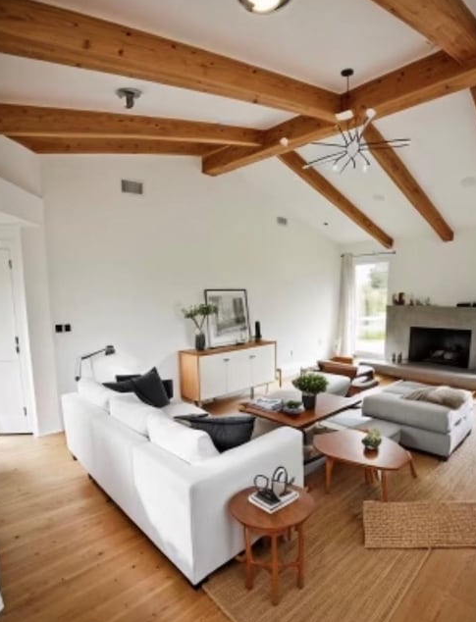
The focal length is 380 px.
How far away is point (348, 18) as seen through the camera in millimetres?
2480

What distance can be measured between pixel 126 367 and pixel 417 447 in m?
3.54

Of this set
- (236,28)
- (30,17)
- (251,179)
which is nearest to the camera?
(30,17)

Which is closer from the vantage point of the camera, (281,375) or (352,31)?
(352,31)

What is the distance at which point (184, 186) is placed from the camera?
5.54 m

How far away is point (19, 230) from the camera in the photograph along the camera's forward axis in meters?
4.23

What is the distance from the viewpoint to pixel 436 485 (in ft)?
10.0

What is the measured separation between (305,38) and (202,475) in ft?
9.31

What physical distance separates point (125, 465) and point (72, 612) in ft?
2.73

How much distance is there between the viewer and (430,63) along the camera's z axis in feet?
10.3

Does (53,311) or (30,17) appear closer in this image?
(30,17)

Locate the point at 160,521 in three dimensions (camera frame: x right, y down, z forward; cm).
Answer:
(-47, 129, 229)

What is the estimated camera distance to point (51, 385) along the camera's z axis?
449 cm

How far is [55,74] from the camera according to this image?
2.75 meters

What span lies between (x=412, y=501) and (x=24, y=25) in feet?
12.6

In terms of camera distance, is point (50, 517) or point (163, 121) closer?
point (50, 517)

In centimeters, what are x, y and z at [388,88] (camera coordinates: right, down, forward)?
(131, -192, 340)

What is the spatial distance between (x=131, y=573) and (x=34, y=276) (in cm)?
324

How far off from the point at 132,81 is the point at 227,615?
3.50 m

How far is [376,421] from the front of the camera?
381 cm

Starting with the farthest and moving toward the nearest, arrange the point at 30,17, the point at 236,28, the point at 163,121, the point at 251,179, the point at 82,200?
the point at 251,179, the point at 82,200, the point at 163,121, the point at 236,28, the point at 30,17

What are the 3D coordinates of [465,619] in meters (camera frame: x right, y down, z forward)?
(1.19, 1.62, 1.84)

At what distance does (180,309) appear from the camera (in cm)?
556
